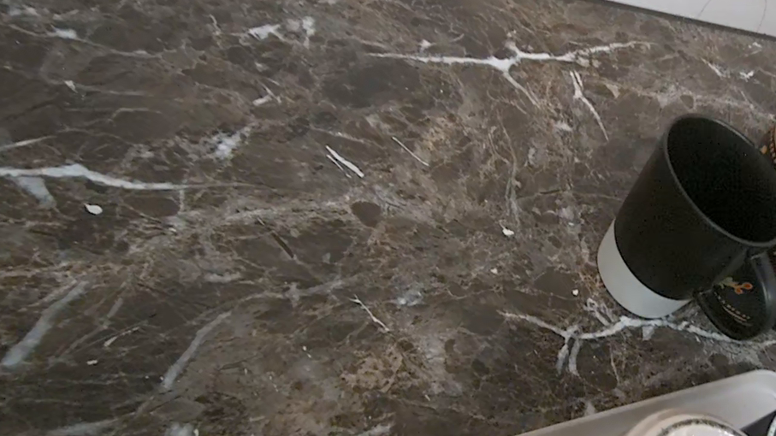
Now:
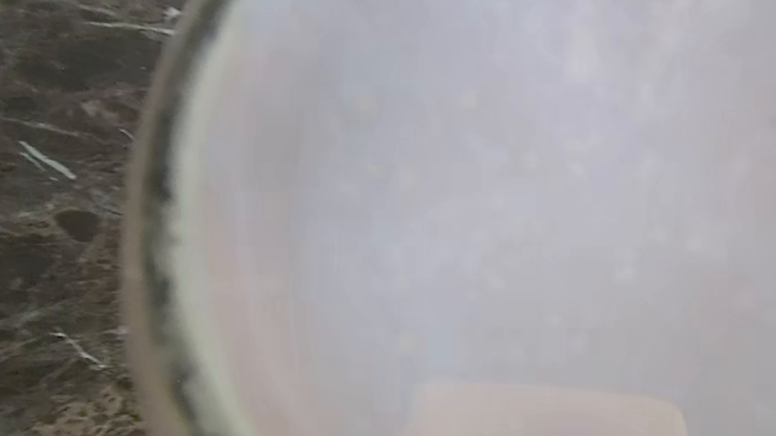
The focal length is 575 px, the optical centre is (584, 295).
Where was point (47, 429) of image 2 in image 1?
[351, 377]
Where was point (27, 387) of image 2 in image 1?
[336, 342]
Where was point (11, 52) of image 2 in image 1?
[318, 78]
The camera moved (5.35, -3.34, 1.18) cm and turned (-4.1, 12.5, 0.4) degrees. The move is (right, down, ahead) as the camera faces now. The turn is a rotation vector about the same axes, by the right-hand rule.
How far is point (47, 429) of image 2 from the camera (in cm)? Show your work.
Same point in image 1: (351, 377)
Lens distortion: small, but non-square pixels can throw off triangulation
Depth by eye ≈ 24.3 cm
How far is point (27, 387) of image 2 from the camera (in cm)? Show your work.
Same point in image 1: (336, 342)
Lens distortion: small
Without the rotation = (336, 342) rotated by (4.1, -12.5, -0.4) degrees = (170, 306)
Disparity in x = 170 - 27 = 143 px
Pixels from centre = 170 - 584 = -414 px
Depth = (focal length * move right - pixels from centre * move ahead) / disparity = (575 * 5.35 - (-414) * 1.18) / 143 = (3076.25 - (-488.52)) / 143 = 3564.77 / 143 = 24.9 cm
